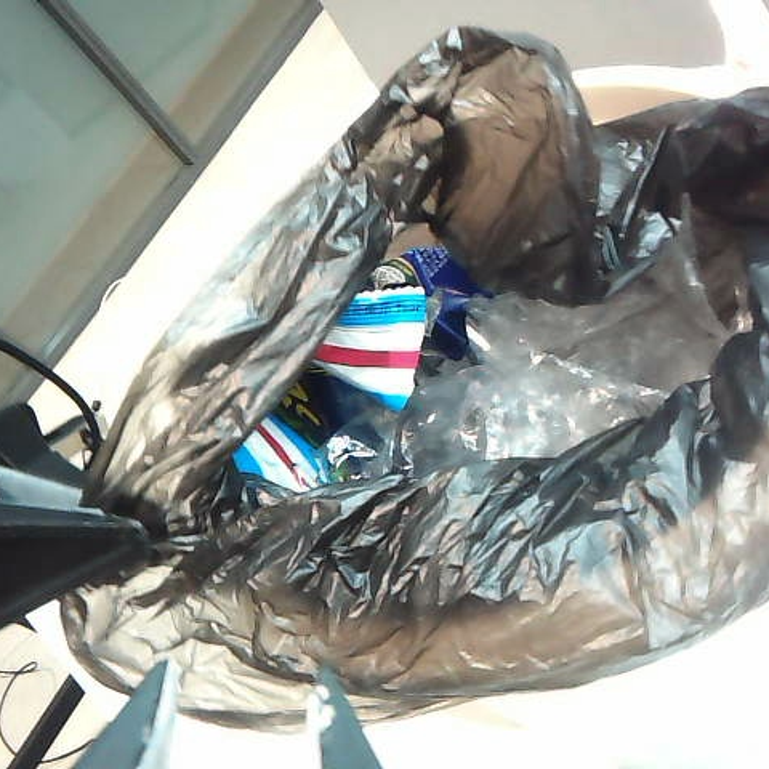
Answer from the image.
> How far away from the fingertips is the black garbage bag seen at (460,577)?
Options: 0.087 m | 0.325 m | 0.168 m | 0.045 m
0.087 m
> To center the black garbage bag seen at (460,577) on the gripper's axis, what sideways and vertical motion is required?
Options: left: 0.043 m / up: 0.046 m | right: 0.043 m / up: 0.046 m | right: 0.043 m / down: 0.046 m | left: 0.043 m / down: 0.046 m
right: 0.043 m / down: 0.046 m
